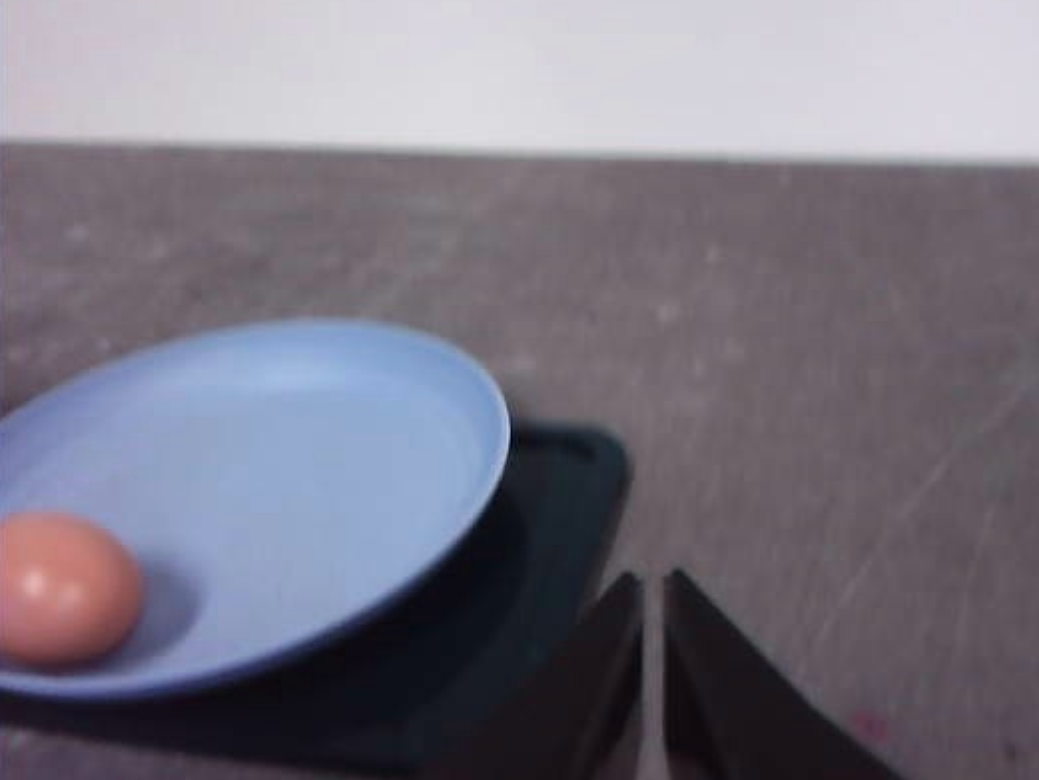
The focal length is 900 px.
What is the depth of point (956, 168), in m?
0.67
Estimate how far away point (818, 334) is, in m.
0.45
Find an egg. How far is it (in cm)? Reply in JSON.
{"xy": [66, 583], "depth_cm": 25.7}
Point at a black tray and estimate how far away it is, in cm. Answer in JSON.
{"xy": [377, 703], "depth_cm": 26.1}
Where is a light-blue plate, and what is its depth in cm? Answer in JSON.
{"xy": [284, 469], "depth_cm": 35.0}
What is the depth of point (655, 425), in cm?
38.6
